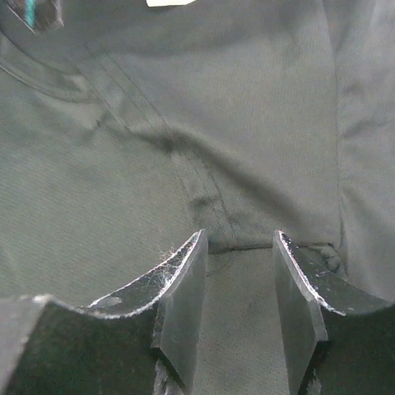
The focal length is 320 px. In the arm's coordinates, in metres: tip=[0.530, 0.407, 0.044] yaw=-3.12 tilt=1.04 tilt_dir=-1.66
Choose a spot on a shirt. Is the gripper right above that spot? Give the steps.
Shirt: pixel (229, 123)
Going straight down, the gripper lands at: (232, 244)
Gap right in the image ≈ -0.002 m
Gap up in the image ≈ 0.067 m
Image right, in the arm's axes = (cos(yaw), sin(yaw)) = (cos(-3.12), sin(-3.12)) = (-1.000, -0.022)
Image up, in the arm's axes = (-sin(yaw), cos(yaw)) = (0.022, -1.000)
Move = gap right × image right + gap up × image up = -0.002 × (-1.000, -0.022) + 0.067 × (0.022, -1.000) = (0.003, -0.067) m
Target = tip + move = (0.530, 0.407) + (0.003, -0.067) = (0.533, 0.340) m
Length of the move = √(0.003² + (-0.067)²) = 0.067 m
Lined up (within 0.02 m)? 0.067 ≥ 0.02, so no
